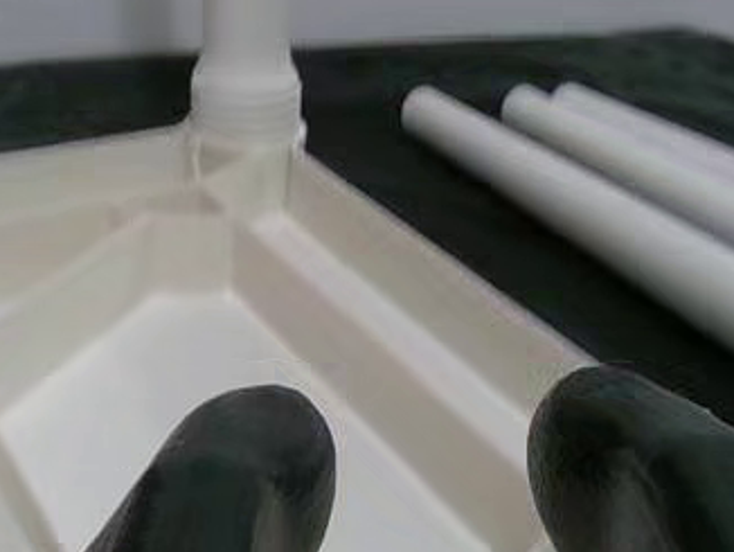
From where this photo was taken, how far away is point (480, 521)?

Roughly 24.3 cm from the viewpoint.

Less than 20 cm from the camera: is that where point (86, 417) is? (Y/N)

N

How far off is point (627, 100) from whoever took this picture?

Estimated at 59.7 cm.

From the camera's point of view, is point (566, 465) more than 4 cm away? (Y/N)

Y

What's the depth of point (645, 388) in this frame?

Somewhere near 8.8 cm.

